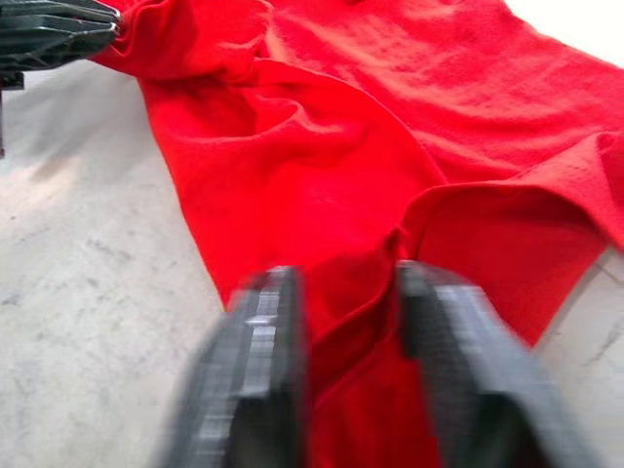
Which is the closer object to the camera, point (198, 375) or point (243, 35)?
point (198, 375)

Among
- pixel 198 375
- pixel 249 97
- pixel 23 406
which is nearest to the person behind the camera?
pixel 198 375

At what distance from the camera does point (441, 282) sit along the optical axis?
7.8 cm

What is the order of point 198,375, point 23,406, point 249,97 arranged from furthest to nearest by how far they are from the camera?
1. point 249,97
2. point 23,406
3. point 198,375

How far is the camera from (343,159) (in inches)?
6.02

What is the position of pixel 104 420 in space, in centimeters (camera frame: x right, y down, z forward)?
(-6.6, 6.0, 12.0)

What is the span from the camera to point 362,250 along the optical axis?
115 millimetres

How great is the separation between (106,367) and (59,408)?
0.02 m

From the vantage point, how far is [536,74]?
168 mm

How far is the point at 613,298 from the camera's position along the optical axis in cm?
10.9

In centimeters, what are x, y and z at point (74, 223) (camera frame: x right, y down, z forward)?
(-11.1, -0.5, 17.8)

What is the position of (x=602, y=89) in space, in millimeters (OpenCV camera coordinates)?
(121, -60, 155)

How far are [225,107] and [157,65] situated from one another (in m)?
0.04

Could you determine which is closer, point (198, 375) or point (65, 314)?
point (198, 375)

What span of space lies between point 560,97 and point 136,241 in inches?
7.50

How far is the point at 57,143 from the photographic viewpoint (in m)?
0.21

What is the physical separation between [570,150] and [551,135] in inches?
0.77

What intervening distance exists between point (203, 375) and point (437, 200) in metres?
0.09

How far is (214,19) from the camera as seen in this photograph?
19.6 centimetres

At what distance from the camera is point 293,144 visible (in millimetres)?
152

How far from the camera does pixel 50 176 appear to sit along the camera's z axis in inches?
7.86

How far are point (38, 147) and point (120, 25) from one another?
0.09m

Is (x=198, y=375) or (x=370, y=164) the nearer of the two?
(x=198, y=375)
